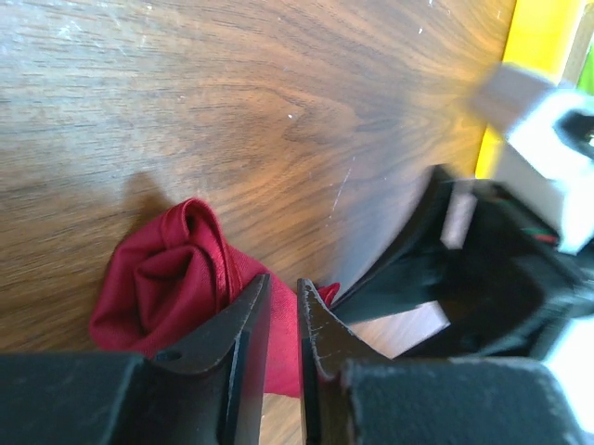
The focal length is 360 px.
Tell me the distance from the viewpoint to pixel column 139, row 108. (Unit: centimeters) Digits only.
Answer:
10.7
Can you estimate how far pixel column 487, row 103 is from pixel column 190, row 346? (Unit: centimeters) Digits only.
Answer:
14.6
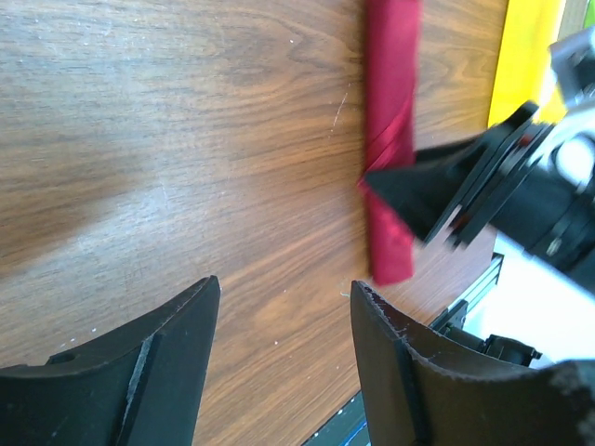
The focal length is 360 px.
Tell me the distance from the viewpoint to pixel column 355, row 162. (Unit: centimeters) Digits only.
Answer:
31.0
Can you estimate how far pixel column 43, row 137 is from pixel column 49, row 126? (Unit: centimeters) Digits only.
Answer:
0.5
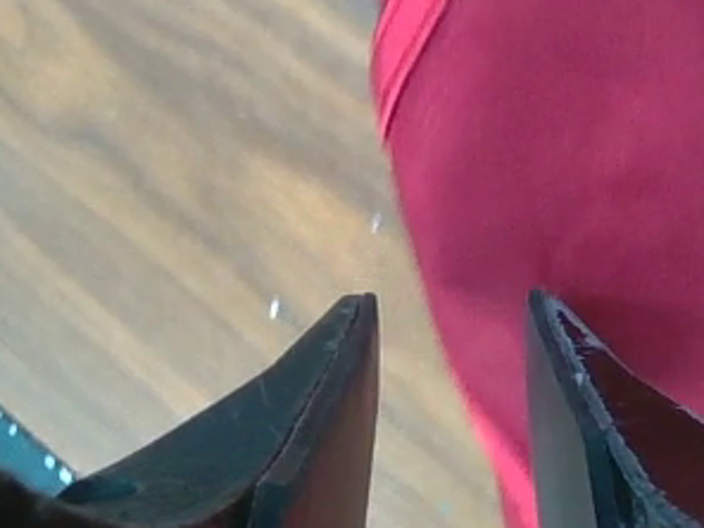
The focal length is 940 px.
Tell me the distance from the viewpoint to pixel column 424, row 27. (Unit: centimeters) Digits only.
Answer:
14.3
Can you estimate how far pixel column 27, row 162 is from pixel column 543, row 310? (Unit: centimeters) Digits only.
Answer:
17.6
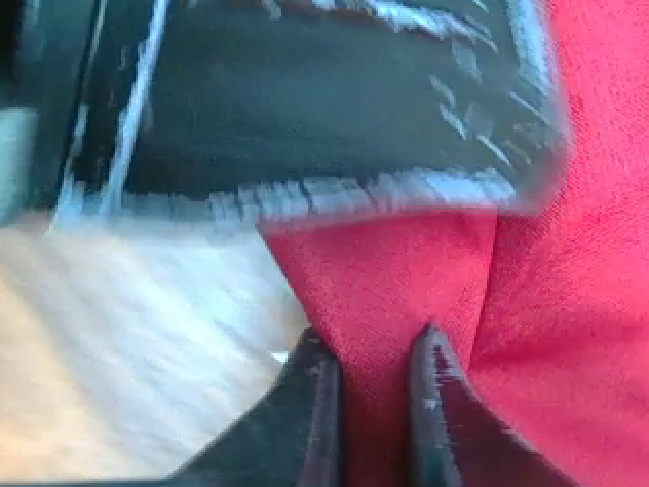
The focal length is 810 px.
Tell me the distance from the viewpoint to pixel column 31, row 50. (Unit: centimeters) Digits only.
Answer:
6.3
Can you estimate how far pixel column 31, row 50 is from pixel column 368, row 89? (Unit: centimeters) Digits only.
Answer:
4.8
